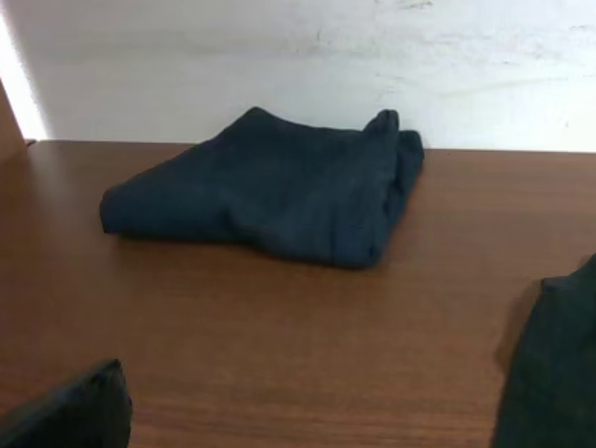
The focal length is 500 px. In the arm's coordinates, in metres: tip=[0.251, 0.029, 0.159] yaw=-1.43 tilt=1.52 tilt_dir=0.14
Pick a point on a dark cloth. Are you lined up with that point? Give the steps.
Dark cloth: at (291, 189)
Going straight down, the gripper lands: below the image
Gap right in the image ≈ -0.081 m
Gap up in the image ≈ 0.356 m
Image right, in the arm's axes = (cos(yaw), sin(yaw)) = (cos(-1.43), sin(-1.43)) = (0.140, -0.990)
Image up, in the arm's axes = (-sin(yaw), cos(yaw)) = (0.990, 0.140)
Move = gap right × image right + gap up × image up = -0.081 × (0.140, -0.990) + 0.356 × (0.990, 0.140) = (0.341, 0.130) m
Goal = tip + move = (0.251, 0.029) + (0.341, 0.130) = (0.592, 0.159) m
Length of the move = √(0.341² + 0.130²) = 0.365 m
Lined up (within 0.02 m)? 0.365 ≥ 0.02, so no
